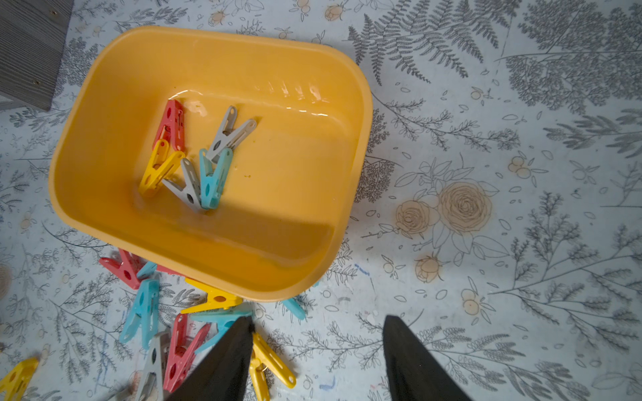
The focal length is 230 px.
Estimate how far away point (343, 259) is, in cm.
19.3
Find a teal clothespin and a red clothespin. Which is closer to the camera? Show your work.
Teal clothespin: pixel (143, 312), depth ≈ 20.7 cm
Red clothespin: pixel (170, 132), depth ≈ 23.6 cm
Depths: 20.7 < 23.6
Answer: teal clothespin
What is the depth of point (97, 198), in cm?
20.3
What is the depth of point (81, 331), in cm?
22.9
